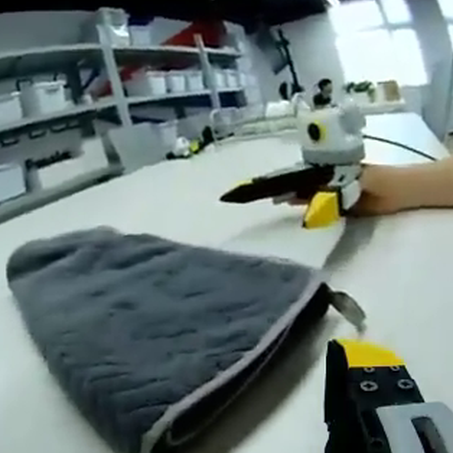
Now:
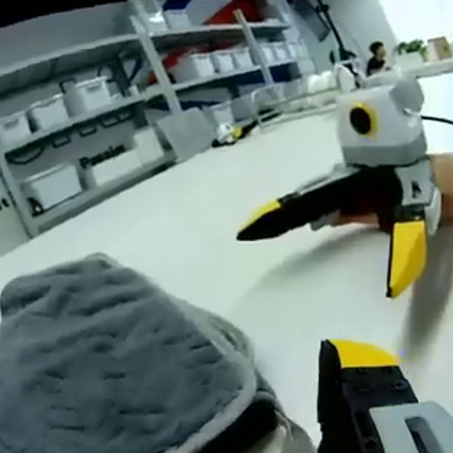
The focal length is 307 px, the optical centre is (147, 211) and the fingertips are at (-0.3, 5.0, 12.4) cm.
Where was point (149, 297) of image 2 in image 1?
[185, 249]
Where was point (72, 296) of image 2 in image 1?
[104, 252]
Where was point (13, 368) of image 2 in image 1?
[51, 318]
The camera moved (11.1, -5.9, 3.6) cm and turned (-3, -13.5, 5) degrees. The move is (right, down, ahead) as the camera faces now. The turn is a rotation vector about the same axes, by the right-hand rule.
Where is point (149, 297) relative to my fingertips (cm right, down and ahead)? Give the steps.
Match in image 1: (185, 249)
Lens distortion: small
Corrected for the turn = (185, 249) rotated by (3, 13.5, -5) degrees = (264, 228)
Shift in x = 264 − 149 = 115 px
Pixels from centre = 264 − 147 = 117 px
Depth = (focal length × move right − pixels from centre × move ahead) / shift = (307 × 11.1 − 117 × 3.6) / 115 = (3407.7 − 421.2) / 115 = 2986.5 / 115 = 26.0 cm
Right of the camera ≈ 0.1 cm
Down from the camera ≈ 7.5 cm
Offset = (right, down, depth) − fingertips = (0.1, 7.5, 26.0) − (-0.3, 5.0, 12.4) = (0.4, 2.5, 13.6) cm
Between the fingers? no
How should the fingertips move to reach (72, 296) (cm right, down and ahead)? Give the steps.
Match in image 1: (104, 252)
Lens distortion: small
Corrected for the turn = (104, 252) rotated by (3, 13.5, -5) degrees = (180, 236)
Shift in x = 180 − 72 = 108 px
Pixels from centre = 180 − 147 = 33 px
Depth = (focal length × move right − pixels from centre × move ahead) / shift = (307 × 11.1 − 33 × 3.6) / 108 = (3407.7 − 118.8) / 108 = 3288.9 / 108 = 30.5 cm
Right of the camera ≈ -7.8 cm
Down from the camera ≈ 8.8 cm
Offset = (right, down, depth) − fingertips = (-7.8, 8.8, 30.5) − (-0.3, 5.0, 12.4) = (-7.5, 3.8, 18.1) cm
Between the fingers? no
